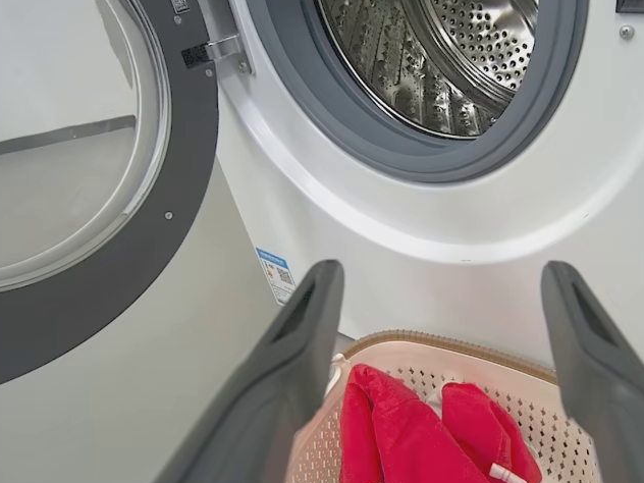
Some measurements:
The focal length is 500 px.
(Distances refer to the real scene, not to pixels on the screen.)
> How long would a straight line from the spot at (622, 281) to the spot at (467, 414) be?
7.8 in
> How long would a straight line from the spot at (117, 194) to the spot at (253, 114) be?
6.5 in
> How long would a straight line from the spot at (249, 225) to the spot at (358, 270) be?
7.9 in
